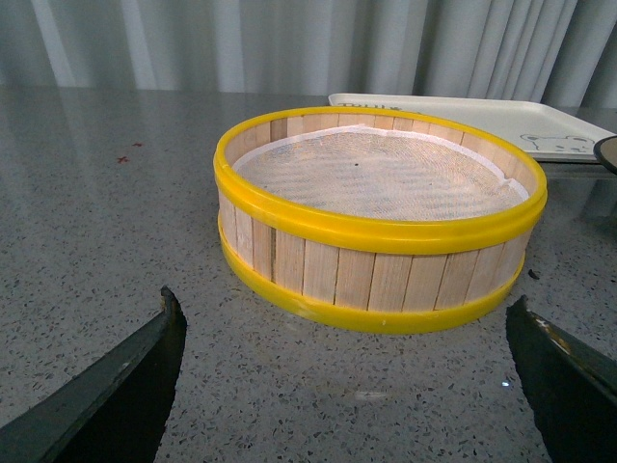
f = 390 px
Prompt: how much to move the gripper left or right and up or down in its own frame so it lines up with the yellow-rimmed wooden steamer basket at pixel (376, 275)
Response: right 1.0 inches and down 1.6 inches

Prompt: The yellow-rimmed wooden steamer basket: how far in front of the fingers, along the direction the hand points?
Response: 2.9 inches

